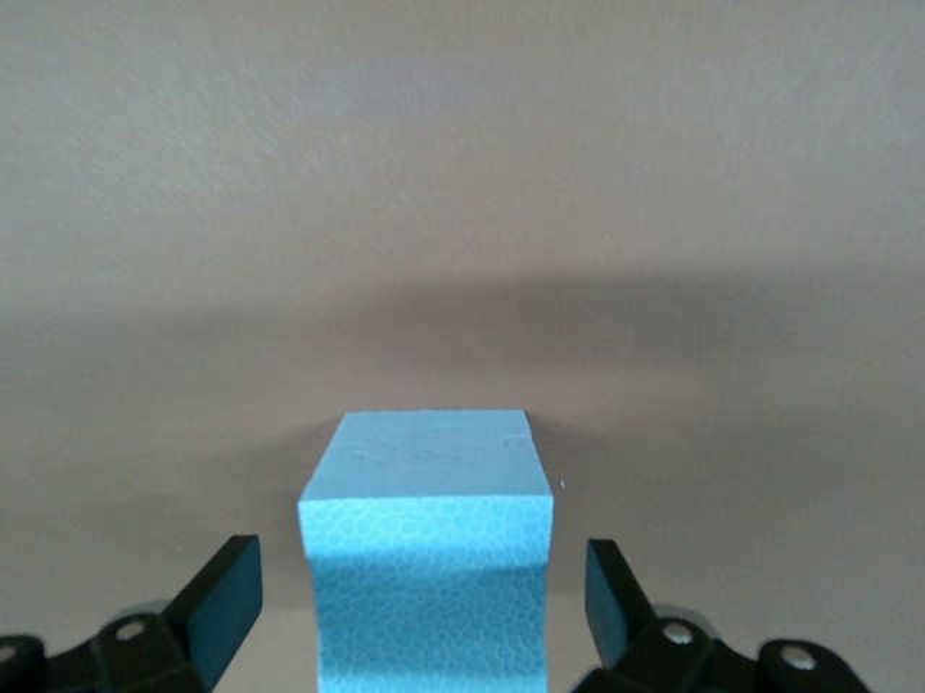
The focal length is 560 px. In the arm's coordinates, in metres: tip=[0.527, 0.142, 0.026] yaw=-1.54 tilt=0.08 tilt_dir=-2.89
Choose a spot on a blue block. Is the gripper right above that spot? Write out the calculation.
Blue block: at (431, 556)
Going straight down, the gripper lands at: (429, 552)
Offset right in the image ≈ 0.002 m
Offset up in the image ≈ 0.016 m
Image right, in the arm's axes = (cos(yaw), sin(yaw)) = (cos(-1.54), sin(-1.54)) = (0.031, -1.000)
Image up, in the arm's axes = (-sin(yaw), cos(yaw)) = (1.000, 0.031)
Move = offset right × image right + offset up × image up = 0.002 × (0.031, -1.000) + 0.016 × (1.000, 0.031) = (0.016, -0.002) m
New position = tip + move = (0.527, 0.142) + (0.016, -0.002) = (0.543, 0.140) m
Distance to move = √(0.016² + (-0.002)²) = 0.016 m
Lined up (within 0.02 m)? 0.016 < 0.02, so yes
